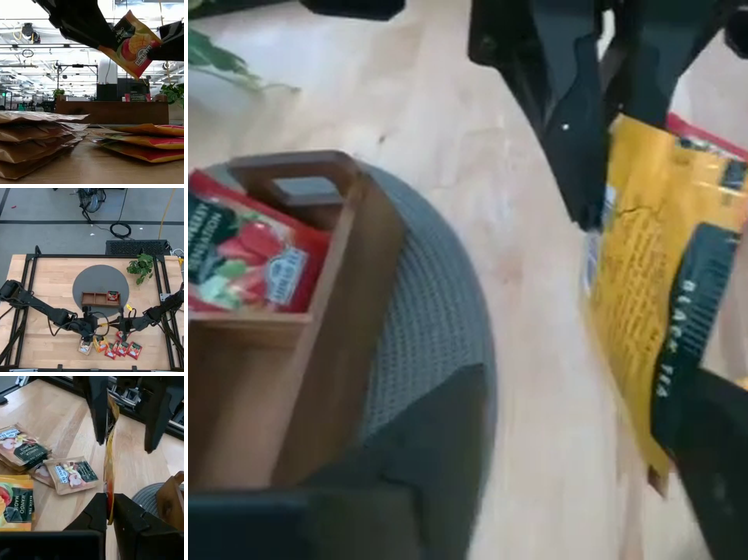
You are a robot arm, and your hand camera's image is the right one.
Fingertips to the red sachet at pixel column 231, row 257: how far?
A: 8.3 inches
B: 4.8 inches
A
